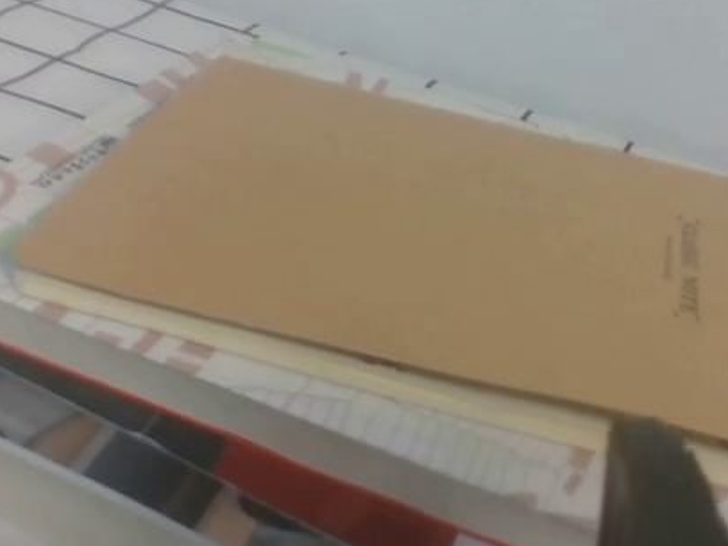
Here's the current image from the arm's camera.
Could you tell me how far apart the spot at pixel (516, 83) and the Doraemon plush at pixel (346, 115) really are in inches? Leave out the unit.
not in this picture
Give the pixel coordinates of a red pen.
no red pen in this image
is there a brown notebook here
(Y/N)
Y
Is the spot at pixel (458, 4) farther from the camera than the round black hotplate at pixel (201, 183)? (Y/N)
no round black hotplate in this image
